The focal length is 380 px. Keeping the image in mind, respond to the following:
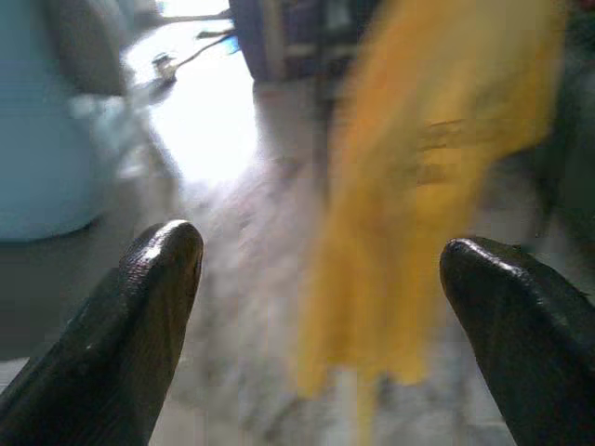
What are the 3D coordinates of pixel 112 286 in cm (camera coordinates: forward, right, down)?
(6.7, -3.4, 1.1)

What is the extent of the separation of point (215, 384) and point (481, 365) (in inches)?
31.95

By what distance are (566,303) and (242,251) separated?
0.99 m

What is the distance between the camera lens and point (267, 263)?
3.270 feet

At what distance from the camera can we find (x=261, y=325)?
876mm

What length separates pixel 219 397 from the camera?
787mm

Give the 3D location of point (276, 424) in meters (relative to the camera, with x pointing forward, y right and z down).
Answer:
(0.757, -0.047, 0.405)

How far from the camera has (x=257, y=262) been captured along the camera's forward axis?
3.281ft

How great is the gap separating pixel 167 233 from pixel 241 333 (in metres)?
0.82

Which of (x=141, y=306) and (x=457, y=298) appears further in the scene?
(x=457, y=298)

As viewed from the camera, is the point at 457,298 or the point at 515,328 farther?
the point at 457,298

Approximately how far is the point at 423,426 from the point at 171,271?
82.7 cm

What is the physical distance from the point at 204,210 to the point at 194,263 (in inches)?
42.86

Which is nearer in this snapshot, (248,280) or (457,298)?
(457,298)

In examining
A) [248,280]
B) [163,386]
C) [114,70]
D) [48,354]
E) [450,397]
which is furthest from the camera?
[248,280]

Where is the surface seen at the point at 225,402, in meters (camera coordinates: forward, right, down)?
(0.781, -0.154, 0.373)

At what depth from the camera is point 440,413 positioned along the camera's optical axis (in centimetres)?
76.3

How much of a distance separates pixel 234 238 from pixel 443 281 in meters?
0.99

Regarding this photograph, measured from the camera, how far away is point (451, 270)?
9.8cm

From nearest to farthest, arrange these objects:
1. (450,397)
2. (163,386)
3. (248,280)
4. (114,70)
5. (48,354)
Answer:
(48,354) < (163,386) < (114,70) < (450,397) < (248,280)

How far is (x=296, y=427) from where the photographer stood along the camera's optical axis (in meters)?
0.75

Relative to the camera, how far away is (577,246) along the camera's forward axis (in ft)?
2.90

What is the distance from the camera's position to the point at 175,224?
94 millimetres
